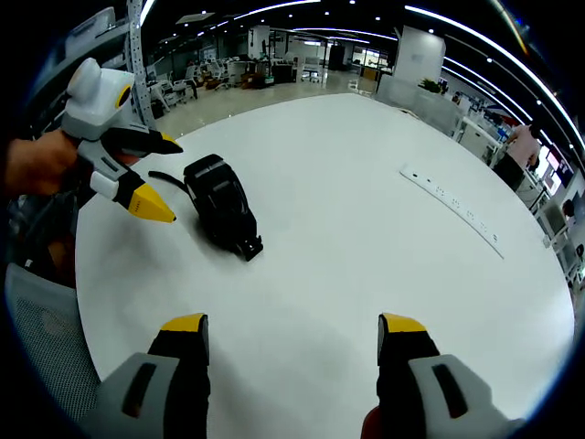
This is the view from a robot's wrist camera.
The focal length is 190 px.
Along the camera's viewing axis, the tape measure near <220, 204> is 162 mm out.
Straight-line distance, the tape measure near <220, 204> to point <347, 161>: 253 mm.
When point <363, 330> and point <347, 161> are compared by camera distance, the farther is point <347, 161>.
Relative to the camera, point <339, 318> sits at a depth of 163 mm.
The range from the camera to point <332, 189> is 276 mm.
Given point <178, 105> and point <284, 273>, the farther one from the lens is point <178, 105>.
